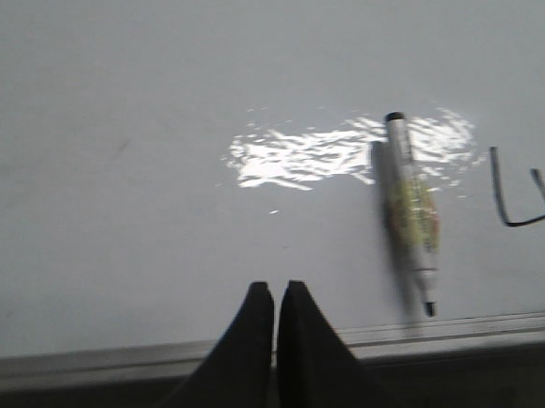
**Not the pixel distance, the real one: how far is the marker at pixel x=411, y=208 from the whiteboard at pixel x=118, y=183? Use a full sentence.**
The actual distance between the marker at pixel x=411, y=208 and the whiteboard at pixel x=118, y=183 is close to 18.5cm.

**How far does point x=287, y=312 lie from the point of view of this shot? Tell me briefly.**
The distance from the camera to point x=287, y=312 is 9.9cm.

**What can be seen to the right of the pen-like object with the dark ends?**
A dark, thin, bent hook-like shape is to its right.

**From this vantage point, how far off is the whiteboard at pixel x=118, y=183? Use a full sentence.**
By my estimate, the whiteboard at pixel x=118, y=183 is 30.1cm from the camera.

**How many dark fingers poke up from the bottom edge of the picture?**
There are two dark fingers.

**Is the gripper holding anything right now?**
No, the gripper isn't holding anything.

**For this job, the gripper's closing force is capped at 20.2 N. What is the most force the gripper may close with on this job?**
The closing force is capped at 20.2 N.

